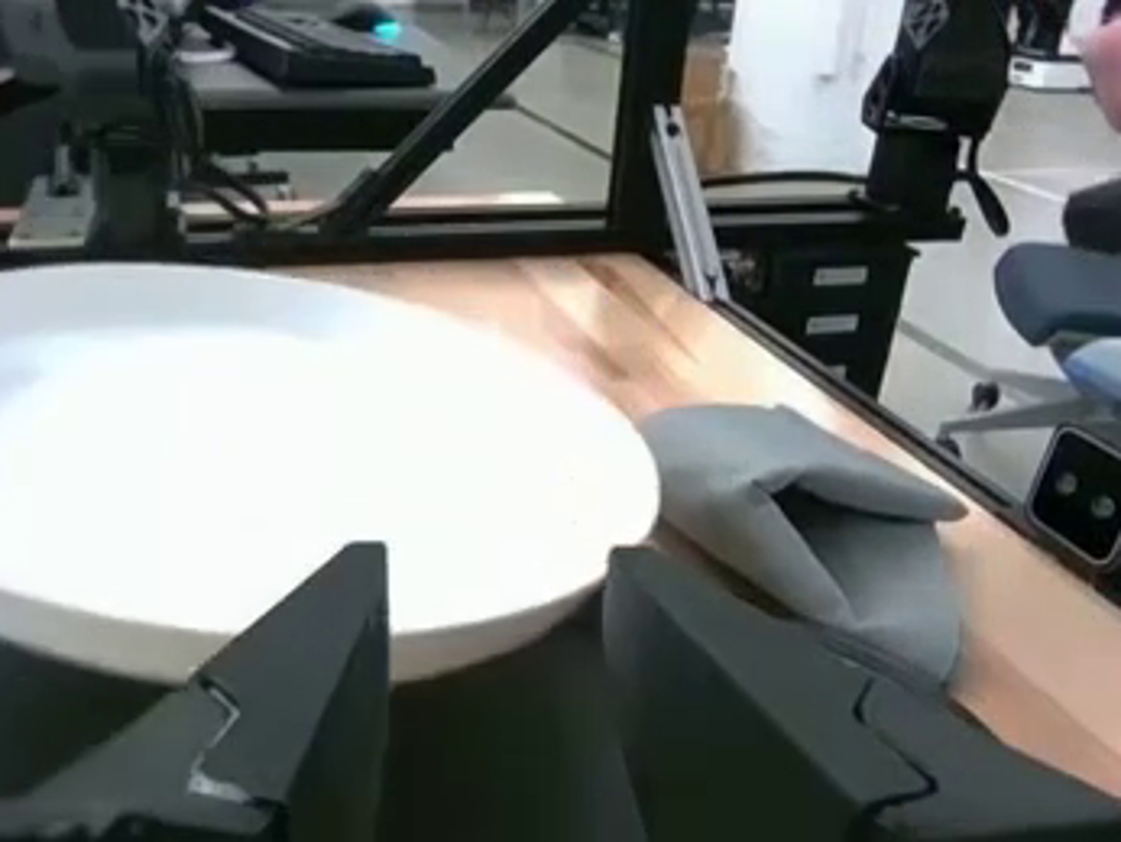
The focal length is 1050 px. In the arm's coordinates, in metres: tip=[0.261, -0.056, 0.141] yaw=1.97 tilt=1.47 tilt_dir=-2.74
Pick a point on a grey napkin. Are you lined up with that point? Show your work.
Grey napkin: at (788, 503)
Spot straight below the gripper: below the image
Error right in the image ≈ 0.142 m
Error up in the image ≈ 0.261 m
Image right, in the arm's axes = (cos(yaw), sin(yaw)) = (cos(1.97), sin(1.97)) = (-0.389, 0.921)
Image up, in the arm's axes = (-sin(yaw), cos(yaw)) = (-0.921, -0.389)
Move = error right × image right + error up × image up = 0.142 × (-0.389, 0.921) + 0.261 × (-0.921, -0.389) = (-0.296, 0.029) m
New position = tip + move = (0.261, -0.056) + (-0.296, 0.029) = (-0.035, -0.027) m
Length of the move = √((-0.296)² + 0.029²) = 0.297 m
Lined up (within 0.02 m)? 0.297 ≥ 0.02, so no
